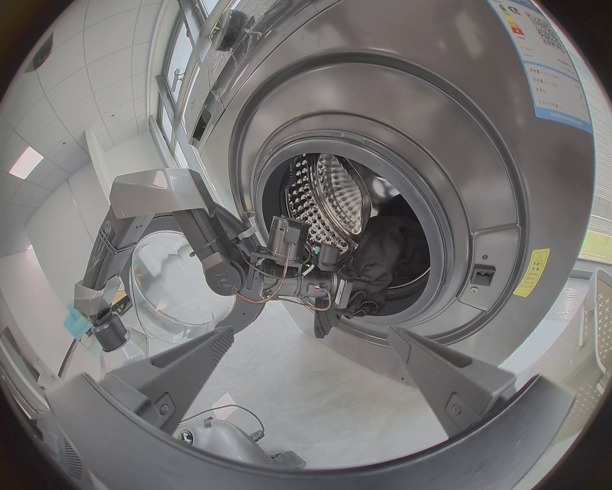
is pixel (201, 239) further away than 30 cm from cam No
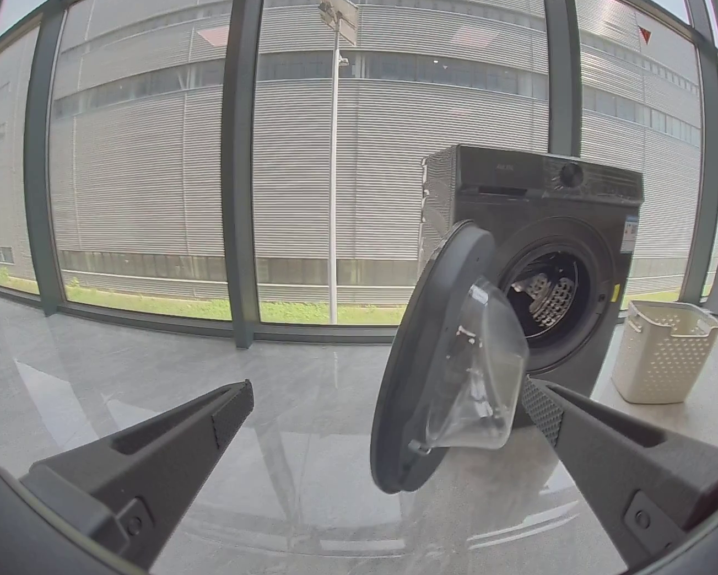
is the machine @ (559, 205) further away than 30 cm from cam Yes
